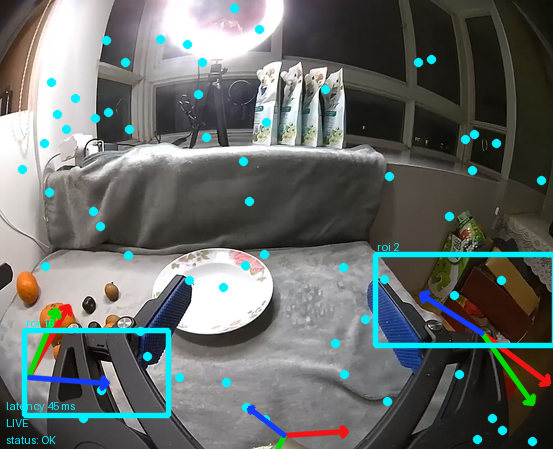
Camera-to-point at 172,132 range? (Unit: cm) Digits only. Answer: 102.1
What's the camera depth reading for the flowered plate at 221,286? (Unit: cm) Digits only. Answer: 31.5
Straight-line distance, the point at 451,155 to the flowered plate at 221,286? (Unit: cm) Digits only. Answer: 187.0
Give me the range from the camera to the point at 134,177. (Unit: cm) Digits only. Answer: 32.8
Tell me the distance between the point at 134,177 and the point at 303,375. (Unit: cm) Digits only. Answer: 41.2
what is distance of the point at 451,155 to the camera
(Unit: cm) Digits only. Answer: 124.7
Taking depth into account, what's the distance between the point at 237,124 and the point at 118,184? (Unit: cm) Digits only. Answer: 87.0
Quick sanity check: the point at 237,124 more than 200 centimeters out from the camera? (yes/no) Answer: no
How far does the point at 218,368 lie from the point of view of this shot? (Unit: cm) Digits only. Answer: 19.1
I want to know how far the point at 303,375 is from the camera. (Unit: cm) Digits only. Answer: 18.5
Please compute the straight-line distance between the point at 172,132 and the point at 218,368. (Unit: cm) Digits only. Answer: 117.7
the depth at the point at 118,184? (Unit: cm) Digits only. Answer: 32.1
